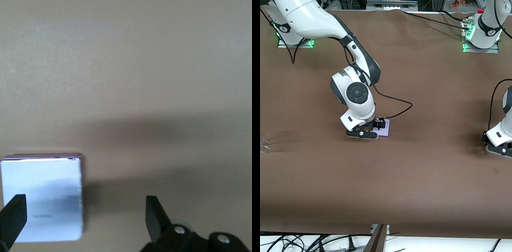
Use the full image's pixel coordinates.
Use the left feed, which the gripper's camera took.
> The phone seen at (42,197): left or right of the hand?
left
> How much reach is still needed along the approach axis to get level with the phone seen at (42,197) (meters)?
0.024 m
